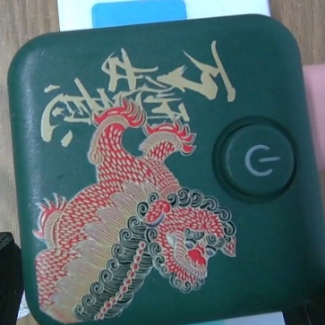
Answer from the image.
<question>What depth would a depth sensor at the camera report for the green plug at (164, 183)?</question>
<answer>5.9 centimetres</answer>
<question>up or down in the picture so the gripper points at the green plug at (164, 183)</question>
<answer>Up</answer>
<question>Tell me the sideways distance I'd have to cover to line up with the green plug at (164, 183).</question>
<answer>Right by 0.2 centimetres</answer>
